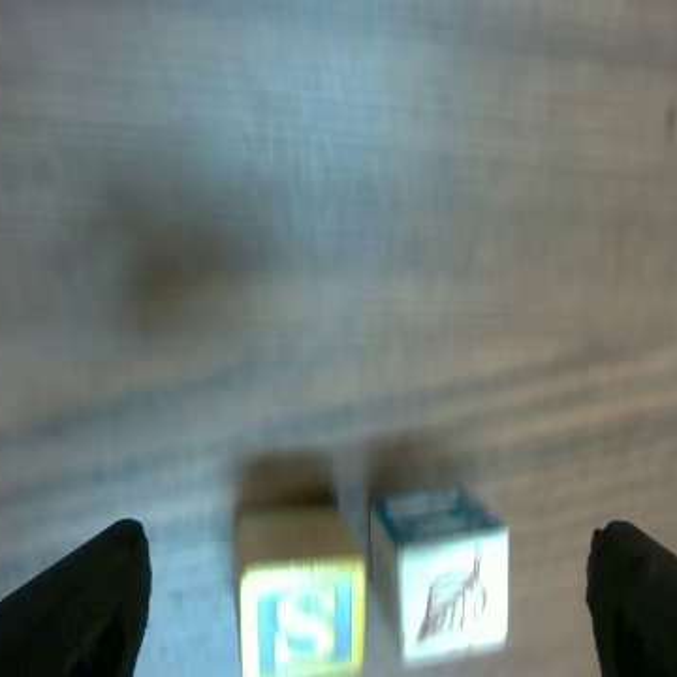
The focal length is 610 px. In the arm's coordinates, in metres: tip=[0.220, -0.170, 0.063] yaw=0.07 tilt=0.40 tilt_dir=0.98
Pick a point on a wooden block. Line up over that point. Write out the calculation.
Wooden block: at (301, 574)
Spot straight below the gripper: (292, 427)
Gap right in the image ~ -0.003 m
Gap up in the image ~ -0.026 m
Image right, in the arm's axes = (cos(yaw), sin(yaw)) = (cos(0.07), sin(0.07)) = (0.998, 0.070)
Image up, in the arm's axes = (-sin(yaw), cos(yaw)) = (-0.070, 0.998)
Move = gap right * image right + gap up * image up = -0.003 * (0.998, 0.070) + (-0.026) * (-0.070, 0.998) = (-0.001, -0.026) m
Target = tip + move = (0.220, -0.170) + (-0.001, -0.026) = (0.219, -0.196) m
Length of the move = sqrt((-0.001)**2 + (-0.026)**2) = 0.026 m
Lined up before moving (within 0.02 m)? 0.026 >= 0.02, so no
